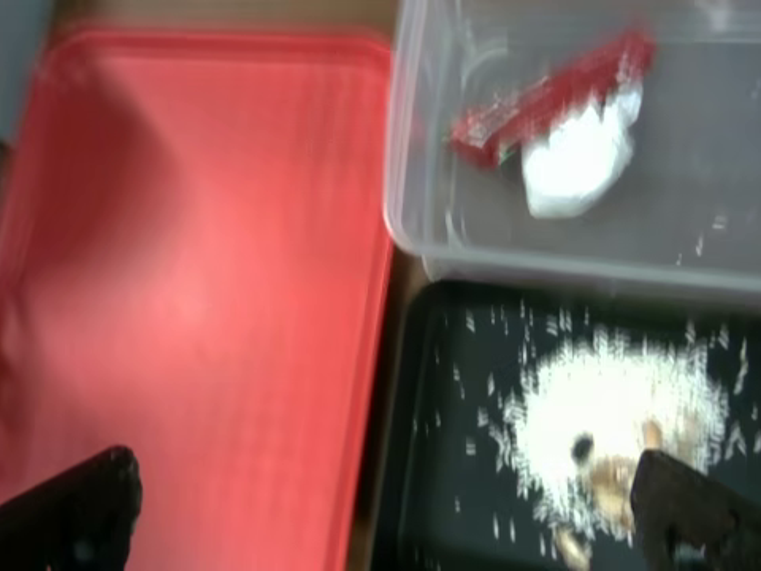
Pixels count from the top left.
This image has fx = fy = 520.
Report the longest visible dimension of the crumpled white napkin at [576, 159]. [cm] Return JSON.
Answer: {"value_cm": 7.7}
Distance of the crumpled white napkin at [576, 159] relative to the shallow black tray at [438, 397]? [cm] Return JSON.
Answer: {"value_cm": 16.1}
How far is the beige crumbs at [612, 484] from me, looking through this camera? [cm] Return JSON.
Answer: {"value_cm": 28.7}
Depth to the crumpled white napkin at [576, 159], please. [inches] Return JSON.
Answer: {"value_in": 11.2}
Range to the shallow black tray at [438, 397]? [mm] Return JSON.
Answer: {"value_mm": 318}
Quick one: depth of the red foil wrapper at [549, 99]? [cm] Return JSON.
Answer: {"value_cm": 30.6}
